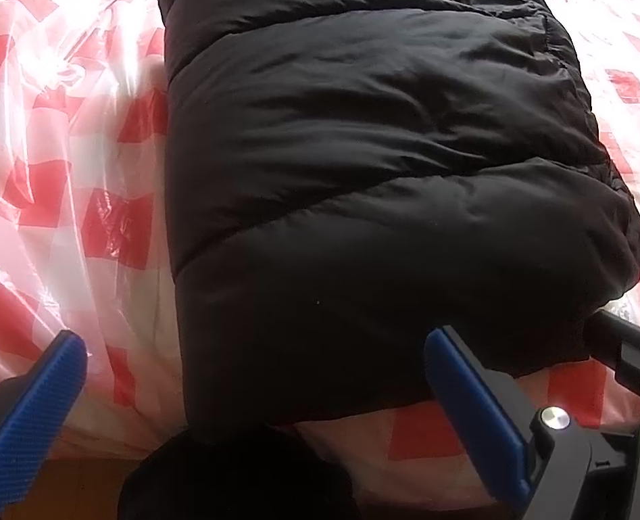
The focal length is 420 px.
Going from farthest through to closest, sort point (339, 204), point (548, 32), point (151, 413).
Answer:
point (151, 413) > point (548, 32) > point (339, 204)

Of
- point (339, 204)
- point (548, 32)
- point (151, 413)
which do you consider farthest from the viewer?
point (151, 413)

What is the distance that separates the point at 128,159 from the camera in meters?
0.291

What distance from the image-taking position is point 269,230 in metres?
0.138

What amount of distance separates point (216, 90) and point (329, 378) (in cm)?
12.4

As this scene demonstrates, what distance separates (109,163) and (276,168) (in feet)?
0.689

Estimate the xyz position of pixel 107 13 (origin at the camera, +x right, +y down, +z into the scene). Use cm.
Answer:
(-24.1, -28.8, 37.6)

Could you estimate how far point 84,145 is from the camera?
28.1cm

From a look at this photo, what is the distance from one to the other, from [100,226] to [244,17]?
0.170 meters

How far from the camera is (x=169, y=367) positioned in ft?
0.747

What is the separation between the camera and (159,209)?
0.887 ft

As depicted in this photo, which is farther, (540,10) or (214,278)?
(540,10)

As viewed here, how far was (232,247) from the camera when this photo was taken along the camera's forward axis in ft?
0.461

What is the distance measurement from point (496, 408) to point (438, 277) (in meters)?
0.060

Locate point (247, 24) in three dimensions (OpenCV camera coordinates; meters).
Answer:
(-0.031, -0.110, 0.170)

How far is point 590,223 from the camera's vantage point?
140 mm

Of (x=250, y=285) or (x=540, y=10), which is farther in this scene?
(x=540, y=10)

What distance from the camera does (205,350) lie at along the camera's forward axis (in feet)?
0.484

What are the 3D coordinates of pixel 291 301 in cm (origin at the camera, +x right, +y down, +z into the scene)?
(-0.9, 1.3, 13.5)

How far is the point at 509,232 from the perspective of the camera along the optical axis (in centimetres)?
13.4

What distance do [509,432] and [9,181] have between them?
31.7 centimetres

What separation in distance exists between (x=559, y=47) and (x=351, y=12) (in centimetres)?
12.2
